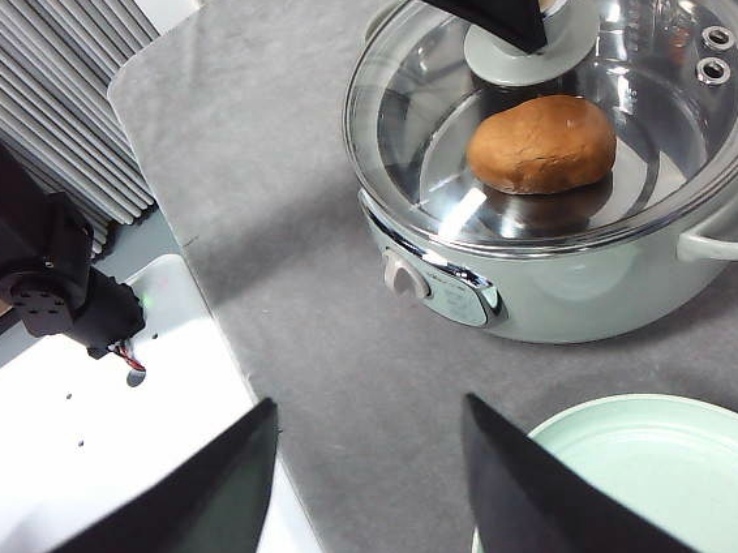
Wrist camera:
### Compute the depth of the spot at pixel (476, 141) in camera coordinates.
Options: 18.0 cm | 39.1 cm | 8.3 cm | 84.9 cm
39.1 cm

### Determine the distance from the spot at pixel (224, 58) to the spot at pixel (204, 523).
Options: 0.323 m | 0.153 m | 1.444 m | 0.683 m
0.683 m

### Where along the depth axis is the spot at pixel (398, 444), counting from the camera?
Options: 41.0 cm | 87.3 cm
41.0 cm

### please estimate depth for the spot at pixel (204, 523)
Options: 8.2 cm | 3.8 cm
8.2 cm

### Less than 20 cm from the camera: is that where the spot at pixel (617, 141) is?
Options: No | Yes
No

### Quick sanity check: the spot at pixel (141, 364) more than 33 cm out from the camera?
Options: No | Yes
Yes

